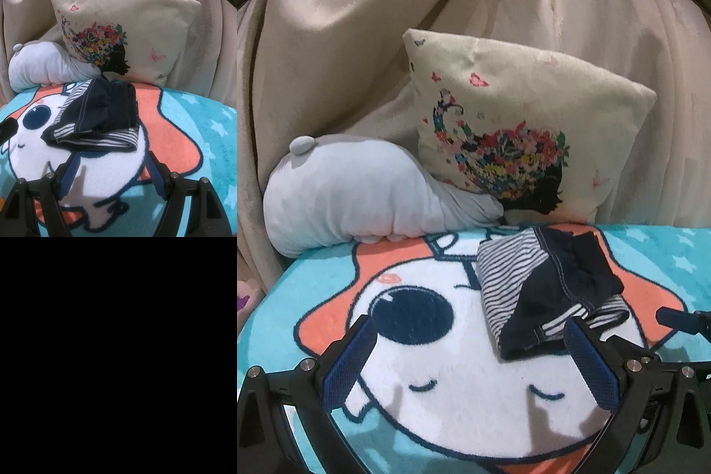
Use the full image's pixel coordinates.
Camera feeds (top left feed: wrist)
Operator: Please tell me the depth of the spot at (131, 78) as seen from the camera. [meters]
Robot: 0.305 meters
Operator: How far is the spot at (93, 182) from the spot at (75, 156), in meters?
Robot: 0.054 meters
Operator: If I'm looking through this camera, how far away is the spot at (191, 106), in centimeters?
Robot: 25.1 centimeters
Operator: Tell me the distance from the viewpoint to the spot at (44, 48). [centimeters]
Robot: 24.4 centimeters
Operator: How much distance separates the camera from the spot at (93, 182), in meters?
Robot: 0.129 meters
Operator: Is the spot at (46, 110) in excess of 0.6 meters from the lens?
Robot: Nope
